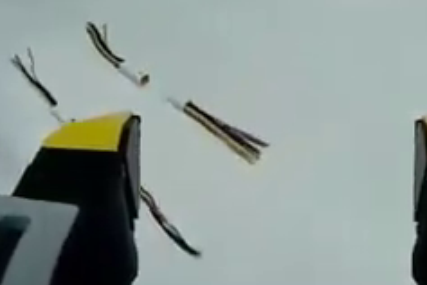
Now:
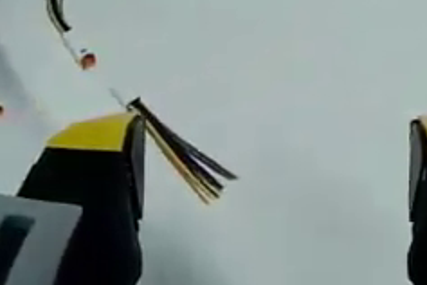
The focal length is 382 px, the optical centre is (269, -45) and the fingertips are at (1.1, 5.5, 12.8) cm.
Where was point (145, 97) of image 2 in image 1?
[192, 101]
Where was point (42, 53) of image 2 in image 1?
[100, 83]
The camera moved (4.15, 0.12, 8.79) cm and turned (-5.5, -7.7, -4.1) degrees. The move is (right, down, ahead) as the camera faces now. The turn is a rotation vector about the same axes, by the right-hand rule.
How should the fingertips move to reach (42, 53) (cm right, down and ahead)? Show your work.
Match in image 1: (100, 83)
Lens distortion: too large to triangulate
Estimated depth ≈ 20.1 cm
Right of the camera ≈ -14.1 cm
Down from the camera ≈ 6.1 cm
Offset = (right, down, depth) − fingertips = (-14.1, 6.1, 20.1) − (1.1, 5.5, 12.8) = (-15.2, 0.6, 7.3) cm
Is that point where the fingertips would close? no
